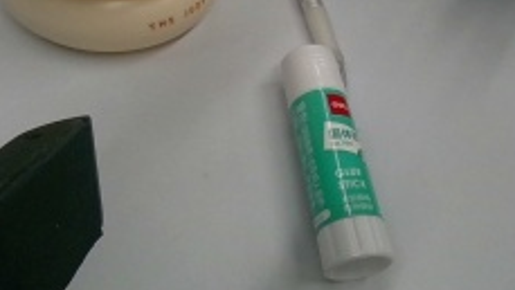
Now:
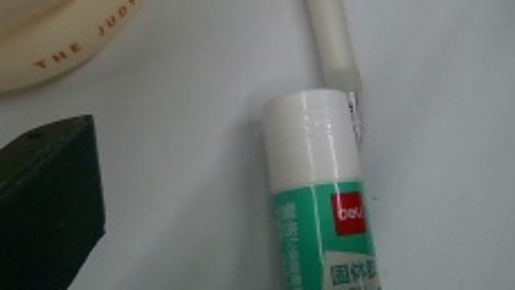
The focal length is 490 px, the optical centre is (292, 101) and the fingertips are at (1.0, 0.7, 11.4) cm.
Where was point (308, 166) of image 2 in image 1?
[310, 80]
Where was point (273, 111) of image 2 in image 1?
[286, 63]
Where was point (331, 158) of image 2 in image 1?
[323, 74]
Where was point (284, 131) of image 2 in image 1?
[293, 67]
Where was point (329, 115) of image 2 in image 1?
[321, 55]
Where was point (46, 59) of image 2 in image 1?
[155, 23]
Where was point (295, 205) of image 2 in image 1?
[304, 102]
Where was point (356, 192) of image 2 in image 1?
[342, 97]
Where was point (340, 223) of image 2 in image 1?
[333, 108]
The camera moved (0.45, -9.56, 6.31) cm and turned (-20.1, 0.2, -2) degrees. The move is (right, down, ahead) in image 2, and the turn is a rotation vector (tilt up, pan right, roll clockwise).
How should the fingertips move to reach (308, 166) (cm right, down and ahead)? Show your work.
In image 1: (310, 80)
Lens distortion: small
Without the rotation = (310, 80) rotated by (20.1, -0.2, 2) degrees = (314, -102)
Shift in y = -102 - 166 = -268 px
Pixels from centre = -102 - 101 = -203 px
Depth = (focal length * move down - pixels from centre * move ahead) / shift = (490 * (-9.56) - (-203) * 6.31) / (-268) = (-4684.4 - (-1280.93)) / (-268) = -3403.47 / (-268) = 12.7 cm
Right of the camera = (x - centre x) * depth / focal length = (308 - 292) * 12.7 / 490 = 0.4 cm
Down from the camera = (y - centre y) * depth / focal length = (166 - 101) * 12.7 / 490 = 1.7 cm
Offset = (right, down, depth) - fingertips = (0.4, 1.7, 12.7) - (1.0, 0.7, 11.4) = (-0.6, 1.0, 1.3) cm
Between the fingers? maybe
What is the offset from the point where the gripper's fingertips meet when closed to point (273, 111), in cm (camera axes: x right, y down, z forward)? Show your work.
In image 1: (286, 63)
Lens distortion: small
Without the rotation = (286, 63) rotated by (20.1, -0.2, 2) degrees = (288, -123)
Shift in y = -123 - 111 = -234 px
Pixels from centre = -123 - 101 = -224 px
Depth = (focal length * move down - pixels from centre * move ahead) / shift = (490 * (-9.56) - (-224) * 6.31) / (-234) = (-4684.4 - (-1413.44)) / (-234) = -3270.96 / (-234) = 14.0 cm
Right of the camera = (x - centre x) * depth / focal length = (273 - 292) * 14.0 / 490 = -0.5 cm
Down from the camera = (y - centre y) * depth / focal length = (111 - 101) * 14.0 / 490 = 0.3 cm
Offset = (right, down, depth) - fingertips = (-0.5, 0.3, 14.0) - (1.0, 0.7, 11.4) = (-1.5, -0.4, 2.6) cm
Between the fingers? no
